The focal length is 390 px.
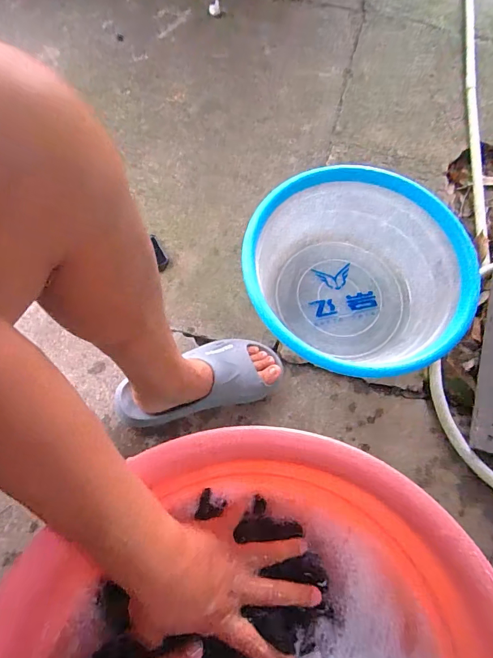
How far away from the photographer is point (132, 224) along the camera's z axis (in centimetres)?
32.6

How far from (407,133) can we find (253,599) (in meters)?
0.990

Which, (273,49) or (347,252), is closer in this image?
(347,252)

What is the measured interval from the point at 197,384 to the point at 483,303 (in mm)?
578

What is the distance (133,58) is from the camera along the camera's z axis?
1002 mm

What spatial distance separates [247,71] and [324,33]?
0.288 metres

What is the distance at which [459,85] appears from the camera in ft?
3.286

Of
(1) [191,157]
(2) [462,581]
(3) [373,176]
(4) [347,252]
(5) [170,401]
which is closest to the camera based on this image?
(2) [462,581]

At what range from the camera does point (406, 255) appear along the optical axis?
0.801 metres

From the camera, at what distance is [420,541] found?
0.358 metres

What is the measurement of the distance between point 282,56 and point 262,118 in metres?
0.274

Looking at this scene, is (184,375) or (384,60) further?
(384,60)

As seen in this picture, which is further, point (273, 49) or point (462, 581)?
point (273, 49)

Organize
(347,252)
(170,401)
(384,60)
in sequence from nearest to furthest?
1. (170,401)
2. (347,252)
3. (384,60)

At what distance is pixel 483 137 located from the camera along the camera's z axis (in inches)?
38.56

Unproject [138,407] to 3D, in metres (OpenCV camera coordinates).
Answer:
(-0.178, 0.131, 0.638)

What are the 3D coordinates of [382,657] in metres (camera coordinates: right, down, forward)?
(0.132, 0.319, 0.365)

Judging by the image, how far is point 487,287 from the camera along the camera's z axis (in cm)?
76.9

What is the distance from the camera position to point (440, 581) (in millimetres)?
357

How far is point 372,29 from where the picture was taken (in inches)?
42.49

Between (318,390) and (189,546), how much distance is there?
0.440 m

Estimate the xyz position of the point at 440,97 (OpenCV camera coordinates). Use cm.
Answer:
(48.0, -57.2, 99.1)

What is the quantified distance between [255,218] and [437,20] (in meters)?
1.003
